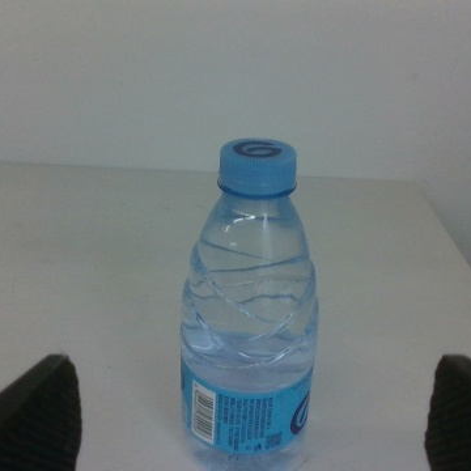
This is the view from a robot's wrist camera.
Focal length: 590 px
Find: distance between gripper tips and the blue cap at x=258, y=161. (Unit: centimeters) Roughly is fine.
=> About 12 cm
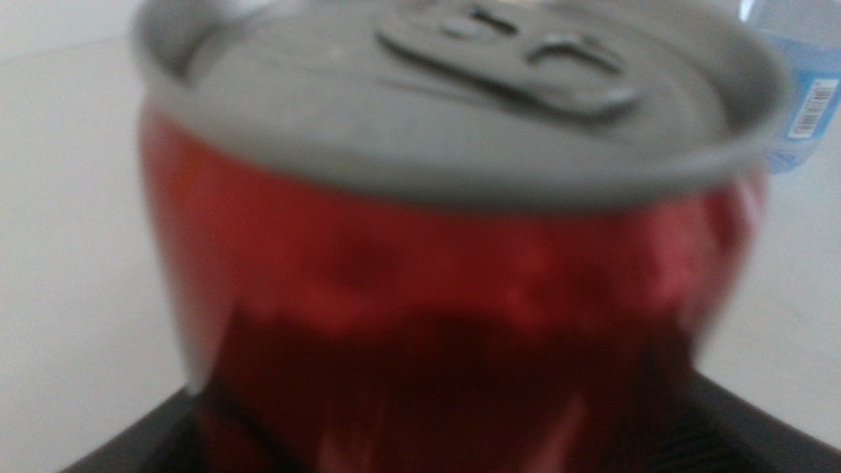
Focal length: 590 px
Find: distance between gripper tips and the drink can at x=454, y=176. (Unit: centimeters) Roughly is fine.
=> About 19 cm
